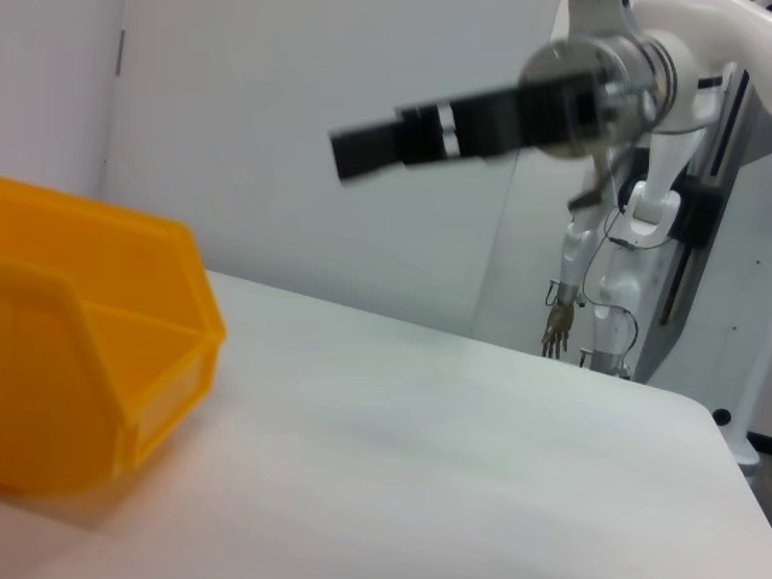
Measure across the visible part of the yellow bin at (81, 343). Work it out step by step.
Actual size ≈ 17.5 cm
Edges: (18, 498), (93, 202)
Size in the image = √((93 - 18)² + (498 - 202)²) = 305 px
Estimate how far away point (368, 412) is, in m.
0.606
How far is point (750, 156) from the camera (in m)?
1.905
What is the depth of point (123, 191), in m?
0.869
